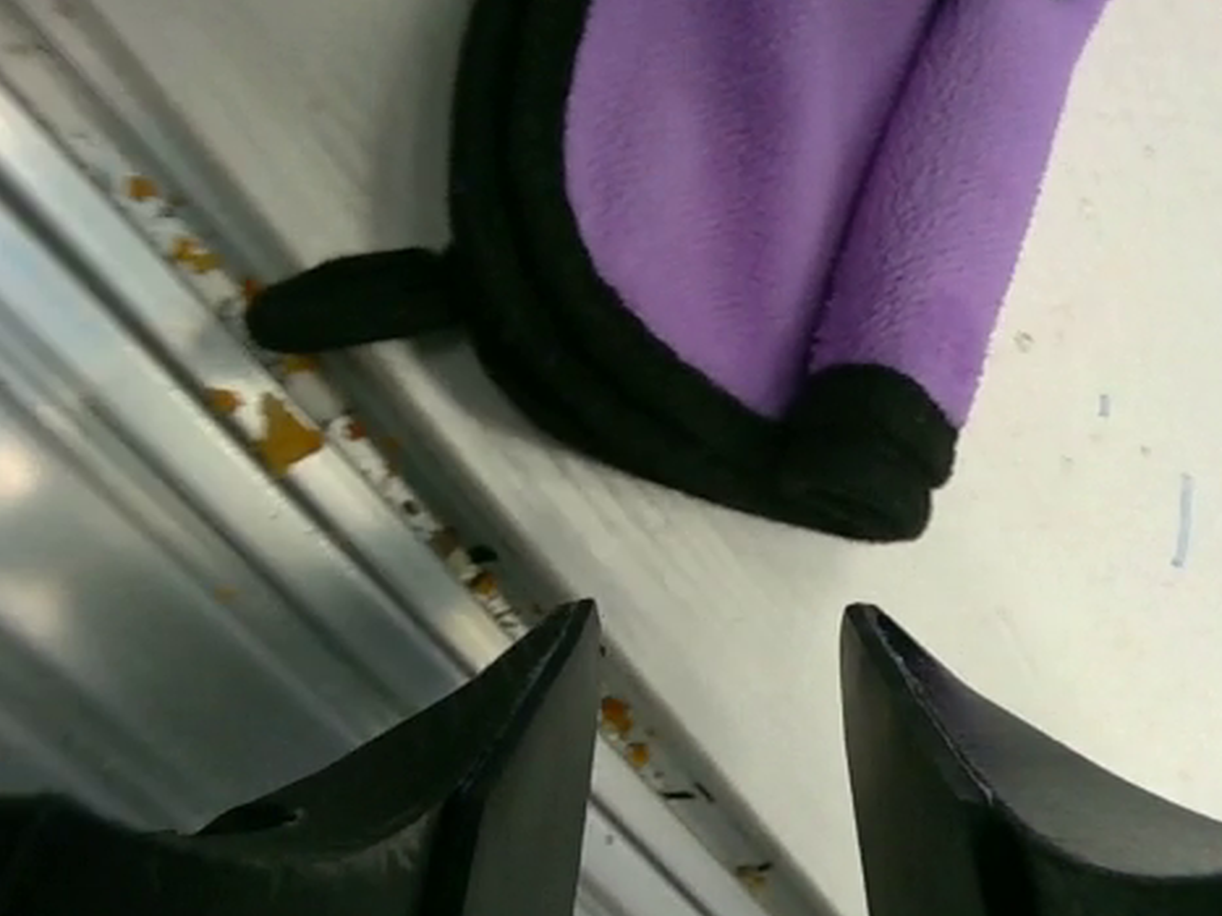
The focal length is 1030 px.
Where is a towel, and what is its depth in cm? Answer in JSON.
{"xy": [762, 90], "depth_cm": 16.5}
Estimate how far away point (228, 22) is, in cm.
14.9
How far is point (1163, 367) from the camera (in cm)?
25.6
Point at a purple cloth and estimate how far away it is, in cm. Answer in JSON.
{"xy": [820, 90], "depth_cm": 16.8}
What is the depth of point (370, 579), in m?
0.167
